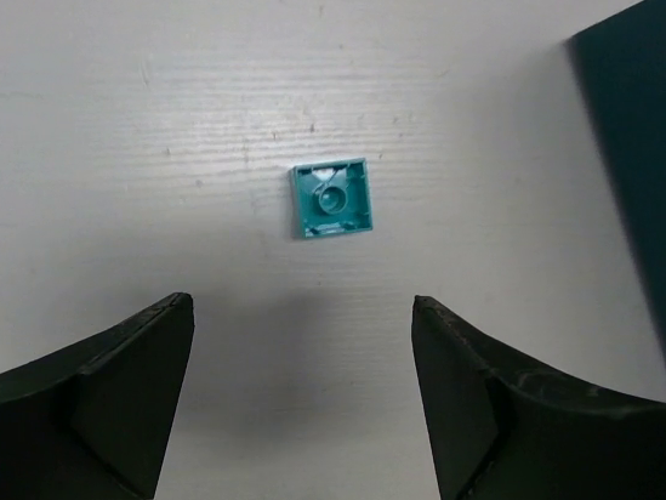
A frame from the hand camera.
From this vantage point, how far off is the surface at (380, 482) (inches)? 10.0 inches
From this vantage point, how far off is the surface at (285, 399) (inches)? 9.5 inches
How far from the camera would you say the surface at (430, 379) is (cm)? 12.6 centimetres
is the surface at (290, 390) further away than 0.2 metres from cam yes
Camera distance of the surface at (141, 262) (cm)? 22.0 centimetres
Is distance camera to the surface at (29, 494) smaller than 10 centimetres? yes
